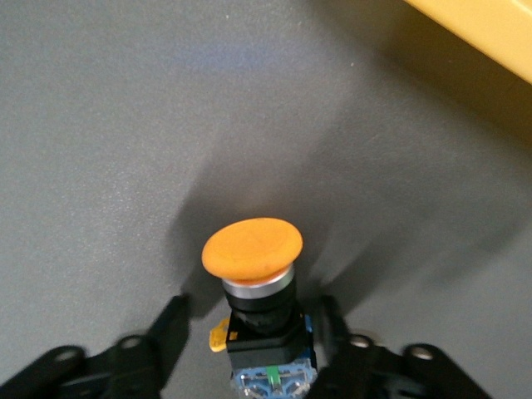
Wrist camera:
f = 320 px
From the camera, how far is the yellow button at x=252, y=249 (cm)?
about 12 centimeters
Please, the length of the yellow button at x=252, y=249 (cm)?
about 4 centimeters
